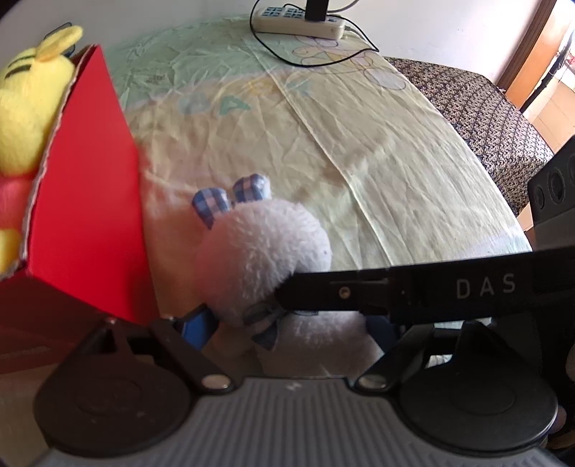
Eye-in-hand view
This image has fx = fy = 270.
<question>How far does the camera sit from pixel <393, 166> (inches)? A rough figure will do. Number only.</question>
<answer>10</answer>
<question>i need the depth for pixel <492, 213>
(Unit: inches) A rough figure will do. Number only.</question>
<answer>10</answer>
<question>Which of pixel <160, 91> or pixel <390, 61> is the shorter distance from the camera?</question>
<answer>pixel <160, 91></answer>
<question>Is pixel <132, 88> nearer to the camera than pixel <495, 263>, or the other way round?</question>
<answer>pixel <495, 263></answer>
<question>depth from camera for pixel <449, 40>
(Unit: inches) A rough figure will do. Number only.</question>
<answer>24</answer>
